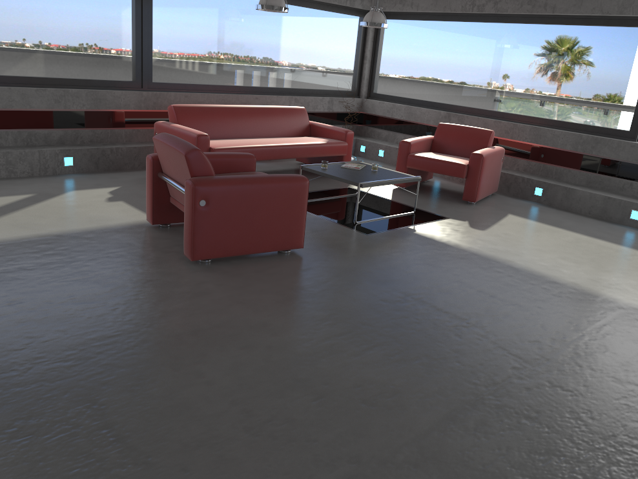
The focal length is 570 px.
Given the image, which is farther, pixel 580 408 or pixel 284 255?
pixel 284 255

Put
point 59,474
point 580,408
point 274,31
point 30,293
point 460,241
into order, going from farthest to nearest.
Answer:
point 274,31 → point 460,241 → point 30,293 → point 580,408 → point 59,474

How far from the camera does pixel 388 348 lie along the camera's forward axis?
346 cm

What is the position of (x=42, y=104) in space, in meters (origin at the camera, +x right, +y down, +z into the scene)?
(-3.28, -1.60, 6.81)

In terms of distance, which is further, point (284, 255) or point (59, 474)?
point (284, 255)

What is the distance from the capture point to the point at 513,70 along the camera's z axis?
8.47 meters

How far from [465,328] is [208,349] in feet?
5.61

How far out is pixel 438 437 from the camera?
8.78ft

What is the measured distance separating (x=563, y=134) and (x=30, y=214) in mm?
6668

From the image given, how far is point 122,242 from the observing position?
15.8 ft

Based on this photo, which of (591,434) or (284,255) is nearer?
(591,434)

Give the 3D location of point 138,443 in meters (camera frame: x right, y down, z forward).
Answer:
(-0.77, 0.87, 2.44)

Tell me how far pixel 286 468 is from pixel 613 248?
496cm

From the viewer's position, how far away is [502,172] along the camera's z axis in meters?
8.22

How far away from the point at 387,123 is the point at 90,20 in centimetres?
509

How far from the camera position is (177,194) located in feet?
16.3

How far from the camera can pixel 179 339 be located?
3329 mm

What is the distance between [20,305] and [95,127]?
430 centimetres

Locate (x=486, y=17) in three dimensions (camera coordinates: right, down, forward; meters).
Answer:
(2.51, -3.33, 8.61)

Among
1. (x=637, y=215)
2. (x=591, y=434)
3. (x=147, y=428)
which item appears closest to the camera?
(x=147, y=428)

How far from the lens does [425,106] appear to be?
31.5 ft

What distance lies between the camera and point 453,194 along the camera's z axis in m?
7.89

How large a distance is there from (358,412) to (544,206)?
5.79 metres
